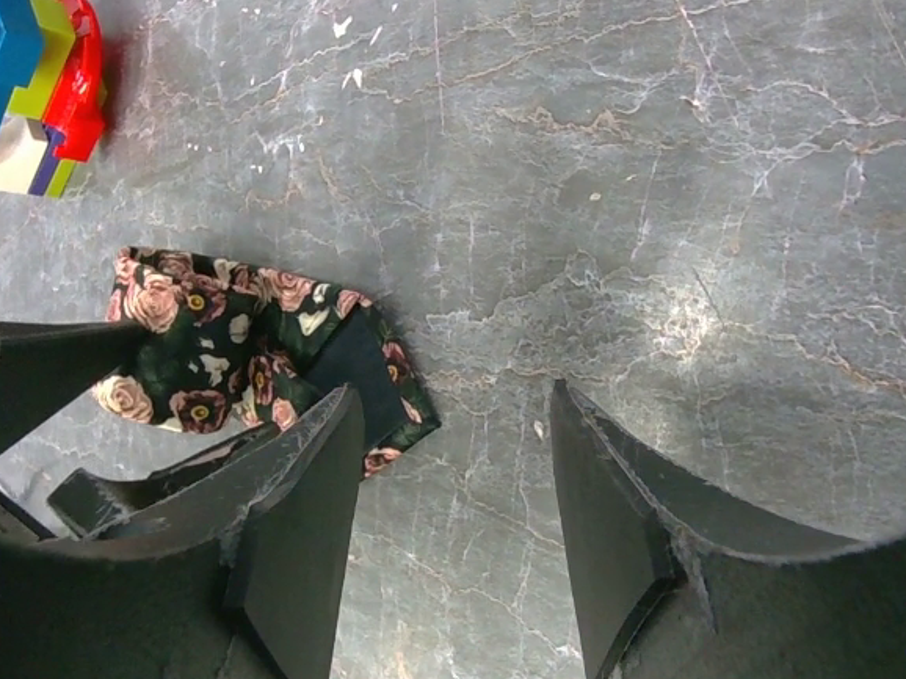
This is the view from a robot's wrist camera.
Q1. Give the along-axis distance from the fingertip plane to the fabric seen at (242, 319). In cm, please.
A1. 11

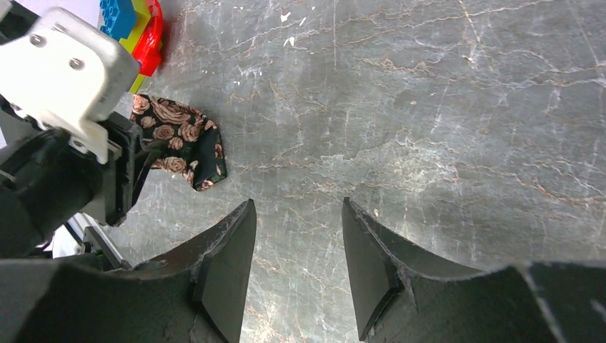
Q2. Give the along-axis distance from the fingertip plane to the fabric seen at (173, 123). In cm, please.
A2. 14

